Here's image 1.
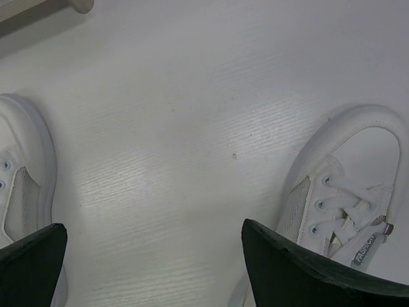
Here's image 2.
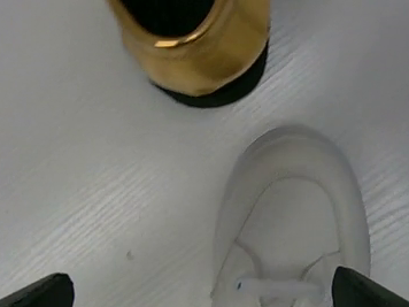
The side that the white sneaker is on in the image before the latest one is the left.
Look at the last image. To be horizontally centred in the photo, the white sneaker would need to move left.
